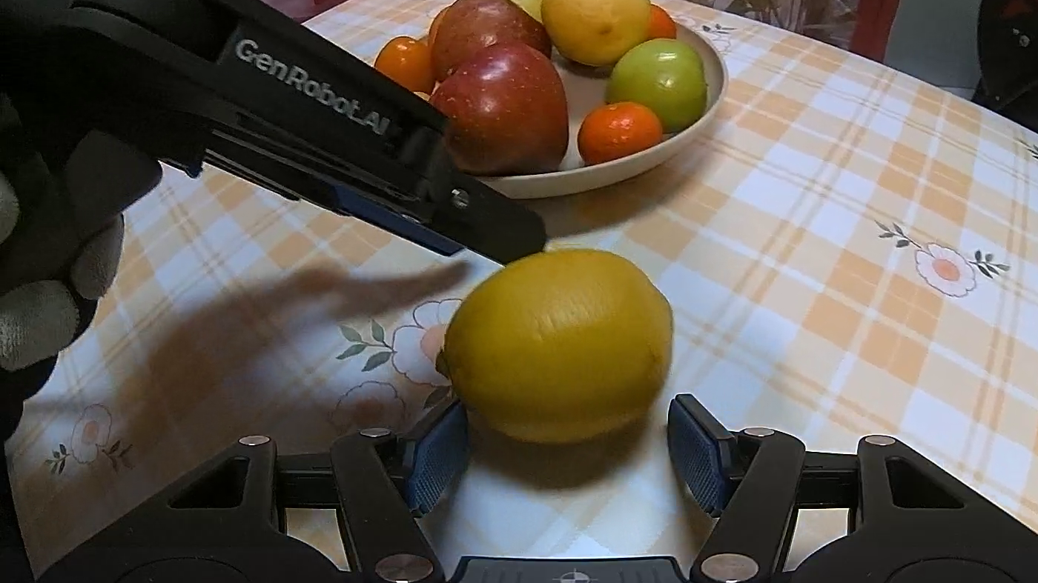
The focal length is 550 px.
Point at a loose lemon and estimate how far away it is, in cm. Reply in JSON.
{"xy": [558, 345], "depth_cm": 11.8}
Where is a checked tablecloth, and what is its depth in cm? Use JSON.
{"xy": [890, 175], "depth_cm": 24.3}
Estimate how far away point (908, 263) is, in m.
0.20
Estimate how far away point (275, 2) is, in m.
0.56
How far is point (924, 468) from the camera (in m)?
0.07
